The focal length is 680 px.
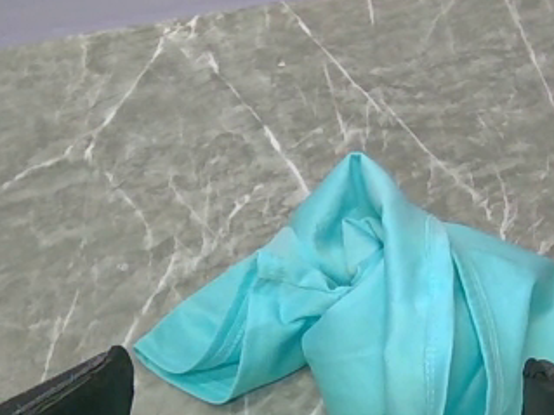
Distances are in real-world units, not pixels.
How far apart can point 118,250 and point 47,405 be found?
38.8cm

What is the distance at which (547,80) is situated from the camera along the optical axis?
0.623m

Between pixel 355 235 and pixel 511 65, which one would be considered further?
pixel 511 65

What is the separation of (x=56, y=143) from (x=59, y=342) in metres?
0.185

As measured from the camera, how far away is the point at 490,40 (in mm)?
662

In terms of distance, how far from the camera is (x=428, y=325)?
1.096 feet

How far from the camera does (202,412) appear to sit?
0.410 meters

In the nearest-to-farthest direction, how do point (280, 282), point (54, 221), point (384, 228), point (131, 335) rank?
1. point (384, 228)
2. point (280, 282)
3. point (131, 335)
4. point (54, 221)

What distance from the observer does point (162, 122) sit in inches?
22.87

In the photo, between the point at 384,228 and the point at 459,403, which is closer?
the point at 459,403

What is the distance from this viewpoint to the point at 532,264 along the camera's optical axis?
39.0 cm

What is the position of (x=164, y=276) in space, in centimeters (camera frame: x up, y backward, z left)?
(-4.9, -47.7, 7.7)

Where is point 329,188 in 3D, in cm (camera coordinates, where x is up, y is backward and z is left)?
(1.2, -45.3, -3.5)

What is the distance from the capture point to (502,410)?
323 millimetres

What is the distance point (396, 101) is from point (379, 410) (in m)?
0.322

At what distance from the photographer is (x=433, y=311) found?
0.340 meters

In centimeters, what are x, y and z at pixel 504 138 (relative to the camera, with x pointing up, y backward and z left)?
(5.9, -57.2, -19.4)

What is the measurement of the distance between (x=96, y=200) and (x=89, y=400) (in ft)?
1.351

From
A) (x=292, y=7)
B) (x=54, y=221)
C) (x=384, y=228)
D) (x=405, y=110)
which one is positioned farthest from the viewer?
(x=292, y=7)

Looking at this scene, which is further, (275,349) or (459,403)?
(275,349)

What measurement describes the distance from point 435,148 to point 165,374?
28.8cm

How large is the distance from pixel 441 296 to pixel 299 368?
122 mm

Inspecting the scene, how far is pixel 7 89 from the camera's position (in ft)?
1.991
